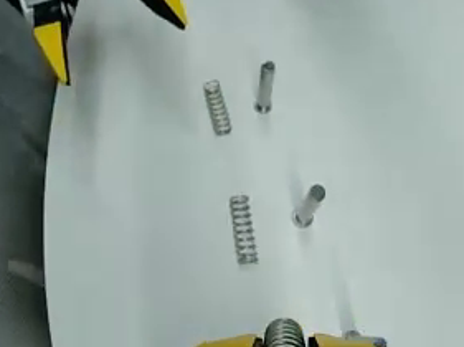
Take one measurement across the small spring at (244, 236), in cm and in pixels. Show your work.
Physical size ≈ 5.5 cm
Edges: (238, 195), (248, 264)
Size in the image = √((248 − 238)² + (264 − 195)²) = 70 px
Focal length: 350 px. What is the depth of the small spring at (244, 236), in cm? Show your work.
Distance = focal length × physical size / size in the image = 350 × 5.5 / 70 = 27.5 cm
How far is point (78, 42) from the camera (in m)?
0.338
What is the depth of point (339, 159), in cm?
30.4
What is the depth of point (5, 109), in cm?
27.1
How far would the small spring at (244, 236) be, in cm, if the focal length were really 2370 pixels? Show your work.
Distance = focal length × physical size / size in the image = 2370 × 5.5 / 70 = 186.2 cm
